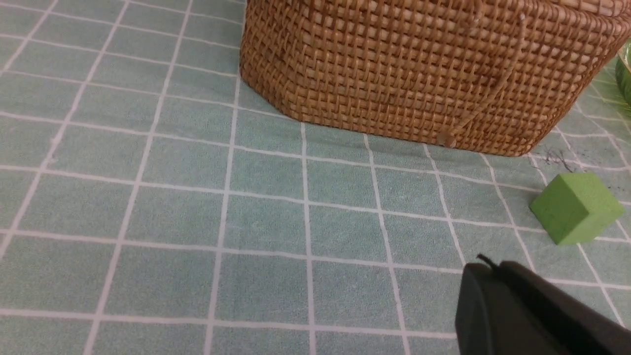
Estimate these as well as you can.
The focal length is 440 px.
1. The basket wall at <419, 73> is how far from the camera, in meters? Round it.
0.30 meters.
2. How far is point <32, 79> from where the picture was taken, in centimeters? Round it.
30 centimeters.
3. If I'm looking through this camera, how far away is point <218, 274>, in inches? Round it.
9 inches.
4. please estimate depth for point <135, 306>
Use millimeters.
209 millimeters.
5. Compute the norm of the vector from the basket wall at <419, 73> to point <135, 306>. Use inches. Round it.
9 inches.
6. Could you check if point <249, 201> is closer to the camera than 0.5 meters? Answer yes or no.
Yes.
